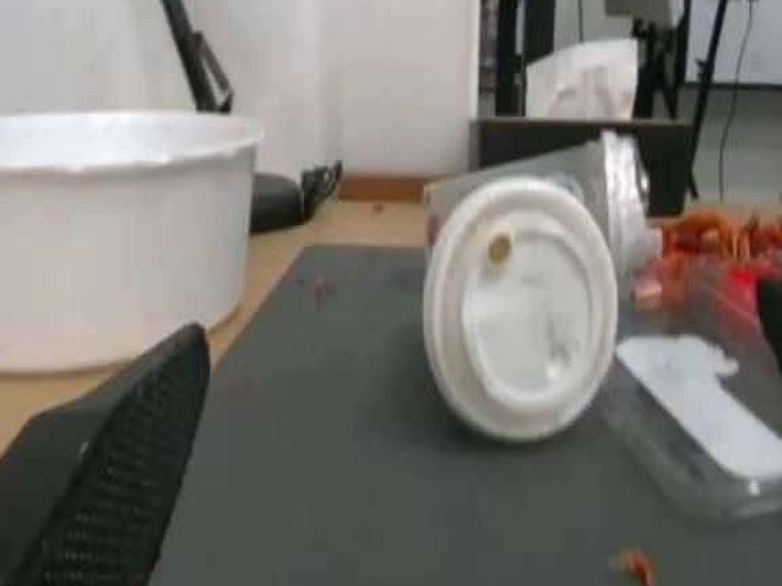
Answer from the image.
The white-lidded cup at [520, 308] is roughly 8.8 cm across.
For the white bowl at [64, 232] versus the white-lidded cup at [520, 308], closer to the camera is the white-lidded cup.
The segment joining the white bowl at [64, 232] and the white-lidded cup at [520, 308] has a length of 23.1 cm.
